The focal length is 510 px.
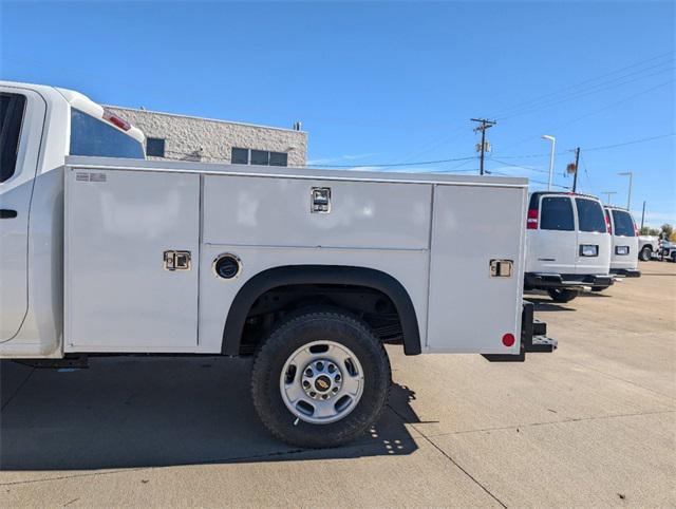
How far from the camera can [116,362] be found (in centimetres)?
544

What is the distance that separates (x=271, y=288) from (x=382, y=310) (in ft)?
2.92

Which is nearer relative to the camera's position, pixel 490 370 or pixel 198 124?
pixel 490 370

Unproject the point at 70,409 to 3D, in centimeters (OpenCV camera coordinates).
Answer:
(-217, 125, 410)

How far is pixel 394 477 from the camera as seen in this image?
3.17 metres

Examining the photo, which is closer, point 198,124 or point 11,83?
point 11,83

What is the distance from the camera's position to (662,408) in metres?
4.64

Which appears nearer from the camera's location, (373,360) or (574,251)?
(373,360)

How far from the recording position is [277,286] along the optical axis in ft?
11.2

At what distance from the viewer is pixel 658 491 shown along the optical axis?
10.3ft

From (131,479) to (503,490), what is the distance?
7.38 ft

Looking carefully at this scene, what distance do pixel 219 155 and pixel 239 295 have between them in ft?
65.6

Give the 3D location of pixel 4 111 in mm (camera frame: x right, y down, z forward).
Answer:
(-2204, -946, 3348)

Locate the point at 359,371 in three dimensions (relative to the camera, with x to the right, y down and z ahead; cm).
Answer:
(15, 79, 344)

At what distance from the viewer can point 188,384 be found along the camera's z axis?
482 centimetres

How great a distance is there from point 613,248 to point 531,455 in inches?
401

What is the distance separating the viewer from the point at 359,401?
3.46 meters

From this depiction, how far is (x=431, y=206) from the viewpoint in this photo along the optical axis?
3.40 metres

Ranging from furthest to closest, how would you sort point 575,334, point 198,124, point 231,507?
1. point 198,124
2. point 575,334
3. point 231,507

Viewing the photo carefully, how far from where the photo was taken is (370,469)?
129 inches

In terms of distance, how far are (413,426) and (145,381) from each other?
8.50ft

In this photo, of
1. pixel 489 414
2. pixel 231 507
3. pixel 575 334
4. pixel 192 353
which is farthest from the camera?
pixel 575 334

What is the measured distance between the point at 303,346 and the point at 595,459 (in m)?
2.18
